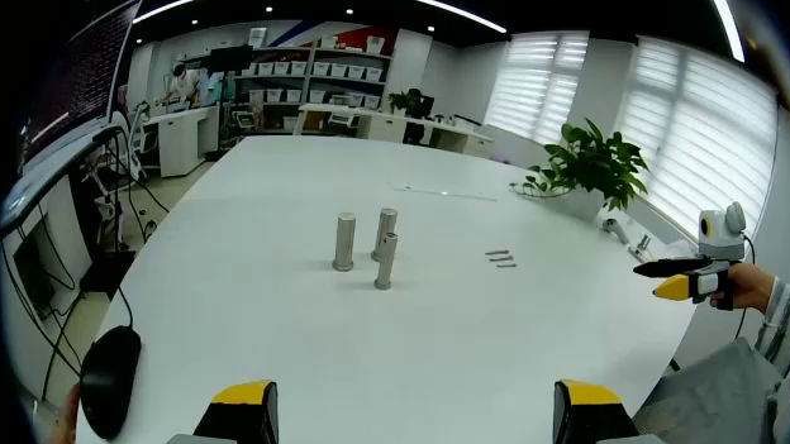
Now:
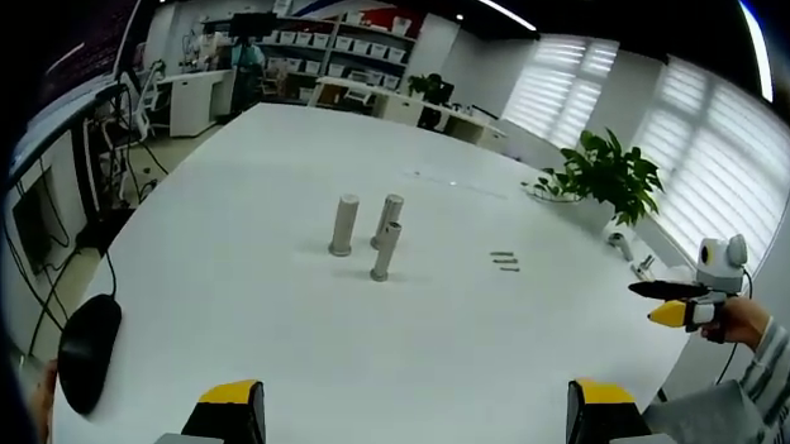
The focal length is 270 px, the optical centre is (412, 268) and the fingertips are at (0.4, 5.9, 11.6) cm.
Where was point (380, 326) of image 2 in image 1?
[388, 332]
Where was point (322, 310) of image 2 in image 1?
[330, 323]
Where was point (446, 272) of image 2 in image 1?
[446, 275]
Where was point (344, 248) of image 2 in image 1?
[347, 263]
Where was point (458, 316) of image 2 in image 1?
[462, 315]
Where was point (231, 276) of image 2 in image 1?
[240, 300]
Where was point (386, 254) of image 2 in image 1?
[387, 264]
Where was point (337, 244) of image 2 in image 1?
[339, 260]
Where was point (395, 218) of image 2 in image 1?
[391, 229]
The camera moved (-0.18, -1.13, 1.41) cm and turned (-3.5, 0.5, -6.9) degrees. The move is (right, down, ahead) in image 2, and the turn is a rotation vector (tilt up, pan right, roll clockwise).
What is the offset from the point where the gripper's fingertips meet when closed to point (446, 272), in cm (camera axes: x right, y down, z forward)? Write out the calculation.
In image 1: (446, 275)
Lens distortion: too large to triangulate
Depth ≈ 32.4 cm
Right of the camera = (x − centre x) × depth ÷ focal length = (446 − 412) × 32.4 ÷ 270 = 4.1 cm
Down from the camera = (y − centre y) × depth ÷ focal length = (272 − 268) × 32.4 ÷ 270 = 0.5 cm
Offset = (right, down, depth) − fingertips = (4.1, 0.5, 32.4) − (0.4, 5.9, 11.6) = (3.7, -5.4, 20.8) cm
If I closed now, would that point be between the fingertips? no
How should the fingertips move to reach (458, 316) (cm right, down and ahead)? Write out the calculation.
In image 1: (462, 315)
Lens distortion: too large to triangulate
Depth ≈ 27.4 cm
Right of the camera ≈ 4.8 cm
Down from the camera ≈ 5.0 cm
Offset = (right, down, depth) − fingertips = (4.8, 5.0, 27.4) − (0.4, 5.9, 11.6) = (4.4, -0.9, 15.8) cm
If I closed now, would that point be between the fingertips? no
